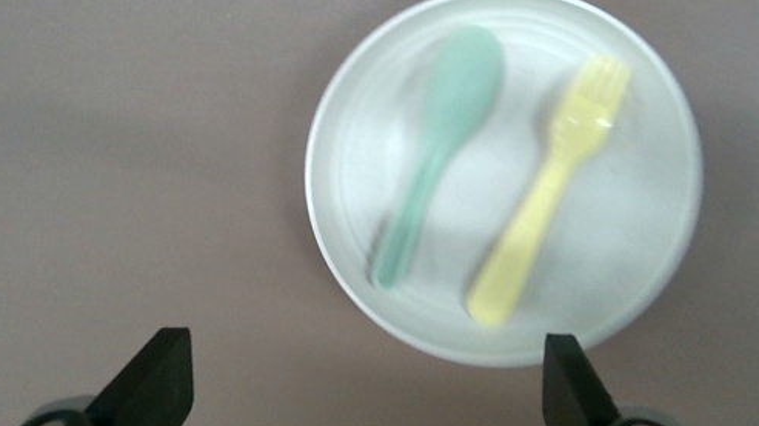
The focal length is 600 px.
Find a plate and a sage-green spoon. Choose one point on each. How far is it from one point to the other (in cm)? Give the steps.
Plate: at (615, 243), depth ≈ 33.0 cm
Sage-green spoon: at (468, 66), depth ≈ 31.5 cm
Offset in the image plane ≈ 12.7 cm
Depth offset = 33.0 - 31.5 = 1.5 cm
Straight-line distance = √(offset in the image plane² + depth offset²) = √(12.7² + 1.5²) = 12.8 cm
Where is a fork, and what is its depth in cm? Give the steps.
Pixel: (584, 116)
Edges: (480, 323), (612, 59)
Apparent size = √((612 - 480)² + (323 - 59)²) = 295 px
Real size ≈ 16.4 cm
Distance from the camera = focal length · real size / apparent size = 600 · 16.4 / 295 = 33.4 cm
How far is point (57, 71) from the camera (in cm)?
33.6
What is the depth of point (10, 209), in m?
0.352
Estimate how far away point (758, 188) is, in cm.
32.6
